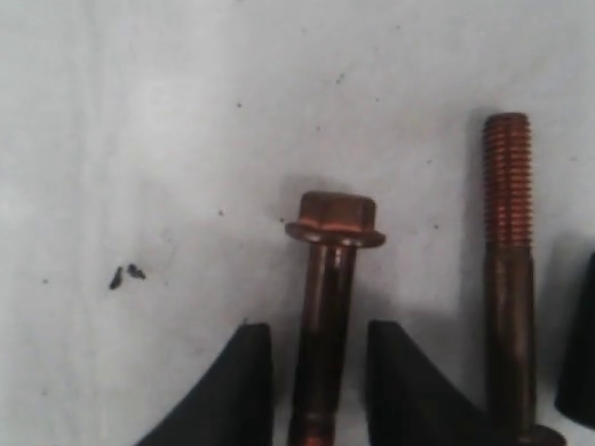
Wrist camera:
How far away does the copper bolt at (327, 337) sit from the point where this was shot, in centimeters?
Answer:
Estimated at 11.3 centimeters.
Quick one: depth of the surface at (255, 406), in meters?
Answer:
Looks like 0.094 meters.
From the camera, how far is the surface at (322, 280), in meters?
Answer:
About 0.113 meters from the camera.
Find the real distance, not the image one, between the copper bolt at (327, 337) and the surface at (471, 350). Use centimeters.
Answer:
Roughly 3.6 centimeters in a straight line.
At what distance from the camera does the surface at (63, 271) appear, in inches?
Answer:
Depth: 5.0 inches.
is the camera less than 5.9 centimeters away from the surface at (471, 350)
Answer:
no
